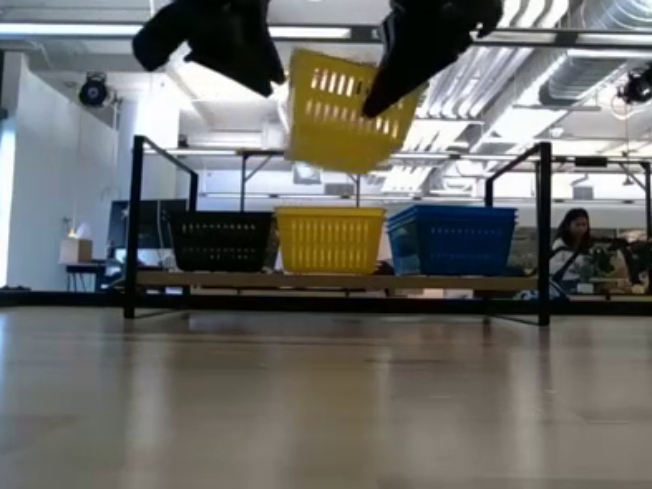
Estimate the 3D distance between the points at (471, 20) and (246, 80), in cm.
21.9
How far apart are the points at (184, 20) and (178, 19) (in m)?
0.005
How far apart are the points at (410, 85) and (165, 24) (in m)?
0.19
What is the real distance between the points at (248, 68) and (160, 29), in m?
0.09
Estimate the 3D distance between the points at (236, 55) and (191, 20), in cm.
7.2
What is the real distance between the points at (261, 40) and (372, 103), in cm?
13.9
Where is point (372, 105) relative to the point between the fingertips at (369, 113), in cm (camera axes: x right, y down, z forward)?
0.2, -0.5, -0.7
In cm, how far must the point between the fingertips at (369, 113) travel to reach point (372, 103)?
1.0
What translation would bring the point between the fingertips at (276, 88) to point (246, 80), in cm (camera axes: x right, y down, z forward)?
-2.4, -0.2, -2.0
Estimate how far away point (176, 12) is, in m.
0.39
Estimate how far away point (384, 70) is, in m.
0.42
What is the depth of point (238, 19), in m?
0.45
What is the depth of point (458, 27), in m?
0.40
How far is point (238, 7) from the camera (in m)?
0.49
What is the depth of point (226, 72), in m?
0.48
